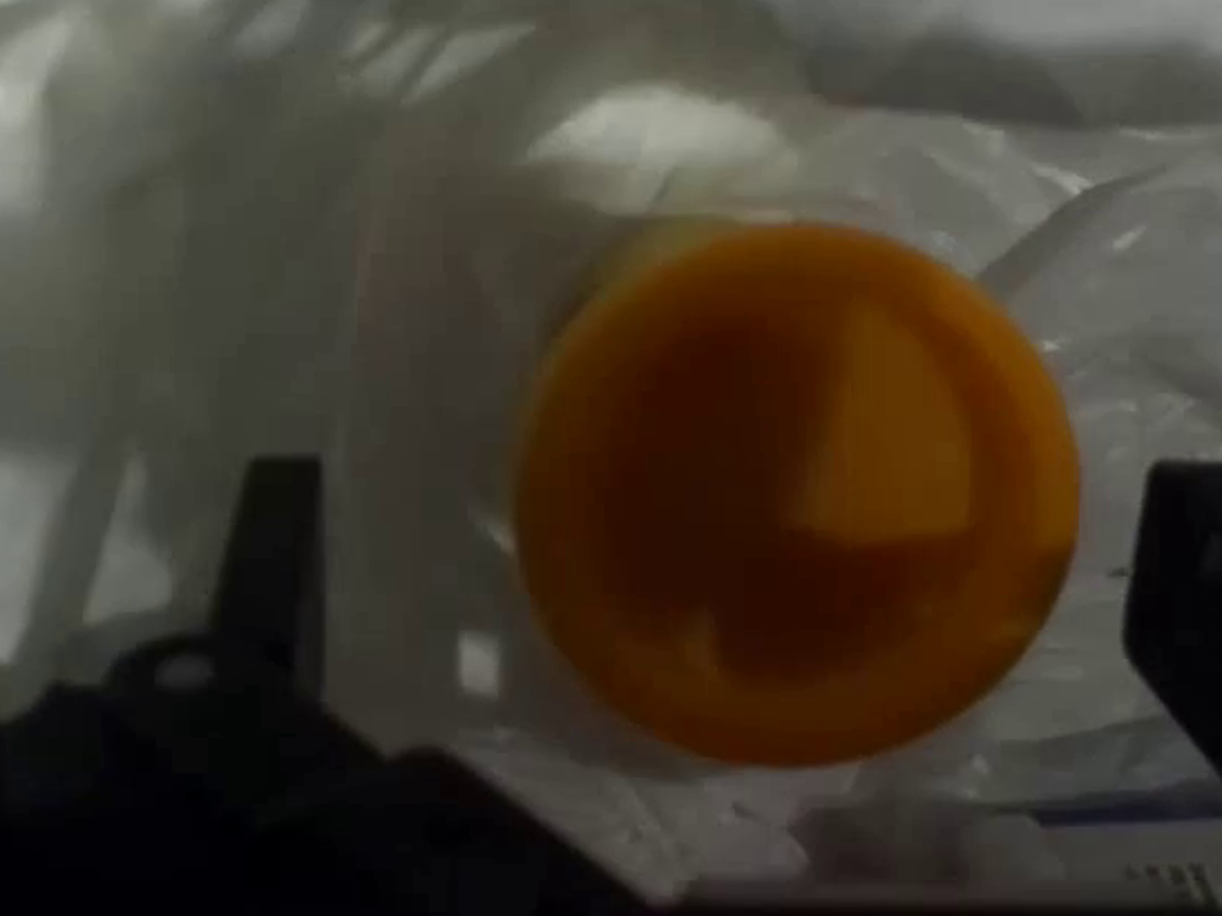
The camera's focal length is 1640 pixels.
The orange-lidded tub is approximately 5.0 cm in width.
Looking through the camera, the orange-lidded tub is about 14.8 cm away.
